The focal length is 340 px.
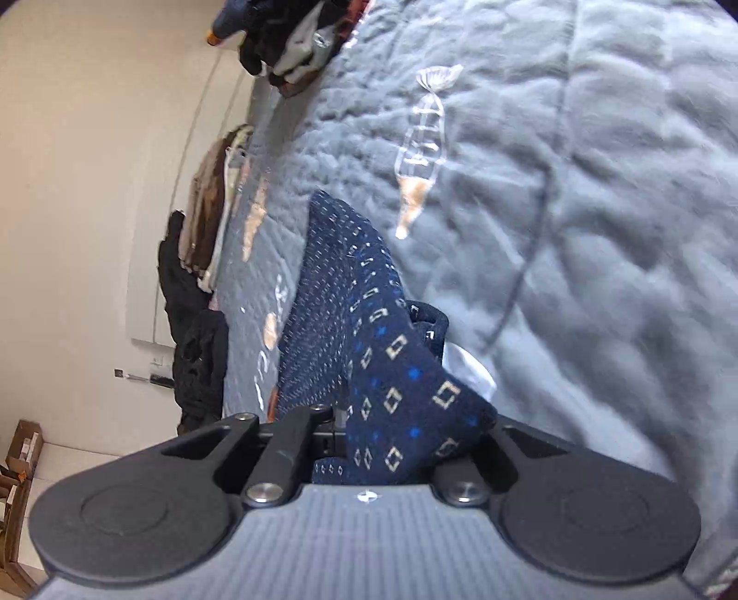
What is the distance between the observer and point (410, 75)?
23.0 cm

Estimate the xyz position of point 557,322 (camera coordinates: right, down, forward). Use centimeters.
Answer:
(7.4, 0.5, 11.6)

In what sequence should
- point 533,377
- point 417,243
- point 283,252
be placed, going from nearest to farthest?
1. point 533,377
2. point 417,243
3. point 283,252

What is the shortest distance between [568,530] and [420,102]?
258mm

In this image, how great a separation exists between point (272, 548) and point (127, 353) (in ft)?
7.602

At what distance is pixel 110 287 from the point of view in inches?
62.63

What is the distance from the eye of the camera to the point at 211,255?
1.337m

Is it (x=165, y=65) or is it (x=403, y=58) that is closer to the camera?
(x=403, y=58)

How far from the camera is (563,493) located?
0.171 feet

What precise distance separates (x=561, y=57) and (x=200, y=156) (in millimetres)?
1819

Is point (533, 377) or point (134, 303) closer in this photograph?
point (533, 377)

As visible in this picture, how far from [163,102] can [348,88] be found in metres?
1.630

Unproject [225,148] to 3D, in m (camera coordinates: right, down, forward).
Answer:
(-0.630, -0.727, 1.334)

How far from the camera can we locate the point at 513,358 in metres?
0.133

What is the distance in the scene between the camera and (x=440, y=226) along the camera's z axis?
19.1cm

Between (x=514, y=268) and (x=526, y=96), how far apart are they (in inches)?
3.48

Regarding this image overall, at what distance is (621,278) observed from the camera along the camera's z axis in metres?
0.092

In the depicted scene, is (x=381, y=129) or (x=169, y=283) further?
(x=169, y=283)

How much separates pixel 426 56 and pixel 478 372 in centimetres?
23.6

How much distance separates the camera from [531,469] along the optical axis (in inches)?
2.38

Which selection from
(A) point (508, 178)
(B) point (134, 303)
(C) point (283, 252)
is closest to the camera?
(A) point (508, 178)

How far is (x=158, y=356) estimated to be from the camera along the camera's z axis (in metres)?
1.893

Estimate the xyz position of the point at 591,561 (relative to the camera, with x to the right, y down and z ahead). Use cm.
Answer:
(3.5, 3.9, 3.3)
